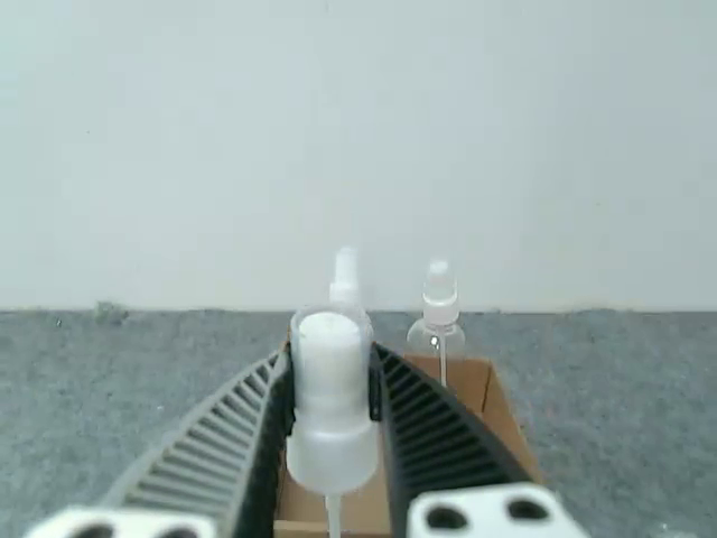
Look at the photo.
point column 417, row 233 z distance from camera - 521 mm
sensor-to-point column 452, row 198 distance - 507 mm
point column 521, row 209 distance from lens - 517 mm
estimated depth of point column 74, row 169 - 466 mm
true distance point column 521, row 209 to point column 417, row 233 - 109 mm
point column 232, row 254 z-depth - 515 mm
point column 452, row 198–point column 482, row 197 distance - 31 mm
